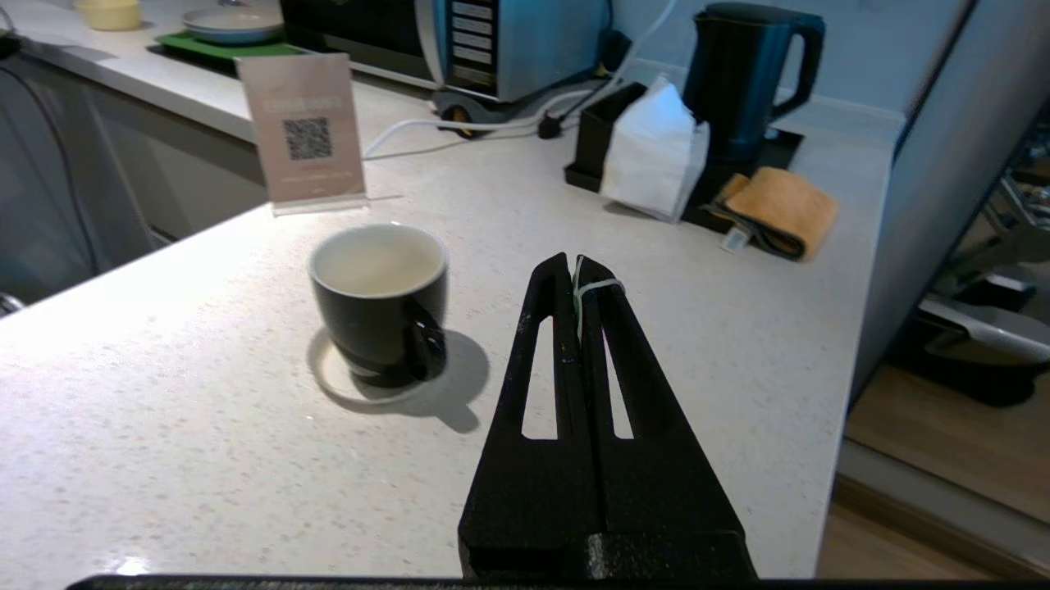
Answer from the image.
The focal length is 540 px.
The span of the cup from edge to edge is 8 cm.
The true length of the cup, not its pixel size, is 12 cm.
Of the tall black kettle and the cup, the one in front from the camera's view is the cup.
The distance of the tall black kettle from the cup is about 59 cm.
